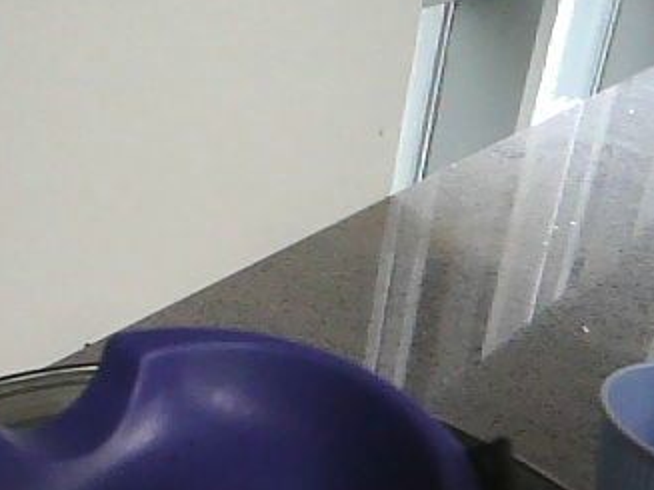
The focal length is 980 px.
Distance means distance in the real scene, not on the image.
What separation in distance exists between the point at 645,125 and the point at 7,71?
77.1 cm

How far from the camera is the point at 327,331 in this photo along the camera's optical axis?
626mm

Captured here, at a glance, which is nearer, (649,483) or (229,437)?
(229,437)

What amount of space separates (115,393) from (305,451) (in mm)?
22

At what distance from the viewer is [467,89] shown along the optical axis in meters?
1.638

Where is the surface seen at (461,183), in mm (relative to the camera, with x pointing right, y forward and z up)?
(114, 870, 54)

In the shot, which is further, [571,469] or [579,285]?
[579,285]

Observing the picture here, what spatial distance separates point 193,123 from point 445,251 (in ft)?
0.797

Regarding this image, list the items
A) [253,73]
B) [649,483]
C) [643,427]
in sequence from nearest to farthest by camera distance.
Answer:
[649,483] → [643,427] → [253,73]

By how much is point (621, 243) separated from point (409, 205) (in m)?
0.163

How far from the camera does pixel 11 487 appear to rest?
9.7 centimetres

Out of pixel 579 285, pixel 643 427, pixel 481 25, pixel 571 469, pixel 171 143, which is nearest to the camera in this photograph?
pixel 643 427

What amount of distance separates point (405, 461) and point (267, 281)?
0.567 m

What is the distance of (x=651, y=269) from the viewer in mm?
767

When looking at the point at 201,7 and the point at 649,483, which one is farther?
the point at 201,7

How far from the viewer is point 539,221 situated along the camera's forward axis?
0.822 meters

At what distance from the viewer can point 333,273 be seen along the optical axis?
0.697m

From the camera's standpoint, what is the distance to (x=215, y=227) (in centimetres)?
65.0

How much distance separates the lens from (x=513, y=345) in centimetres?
64.5

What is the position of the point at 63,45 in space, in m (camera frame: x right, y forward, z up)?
(-0.132, 0.483, 0.101)

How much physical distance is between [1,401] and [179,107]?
40.0 centimetres

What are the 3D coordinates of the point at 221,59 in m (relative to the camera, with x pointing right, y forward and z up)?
(-0.064, 0.594, 0.113)

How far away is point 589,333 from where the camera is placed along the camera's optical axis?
0.671 meters
